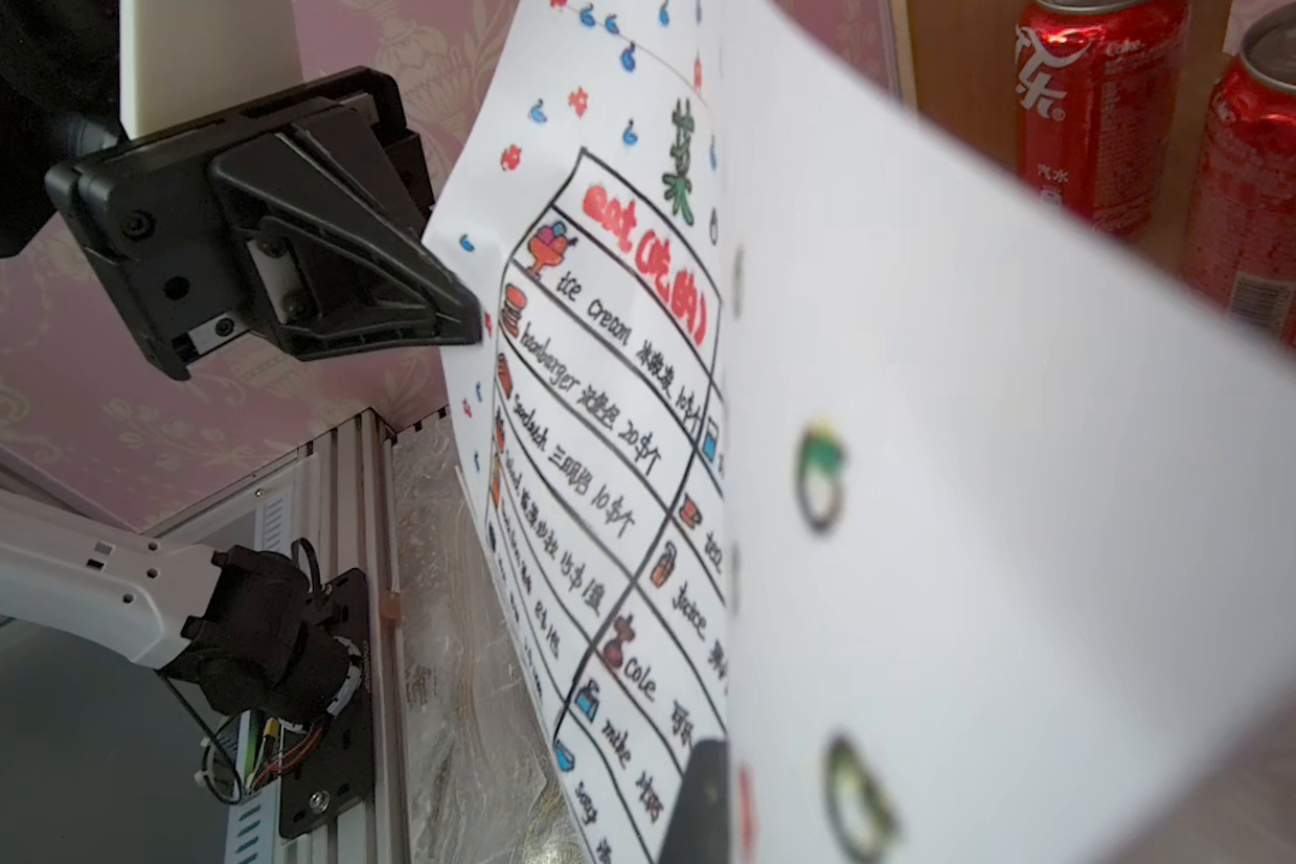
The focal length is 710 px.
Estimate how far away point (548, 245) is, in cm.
17.7
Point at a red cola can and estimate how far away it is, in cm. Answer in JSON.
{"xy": [1098, 45], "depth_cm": 28.0}
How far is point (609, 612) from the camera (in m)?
0.16
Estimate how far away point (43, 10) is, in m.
0.20
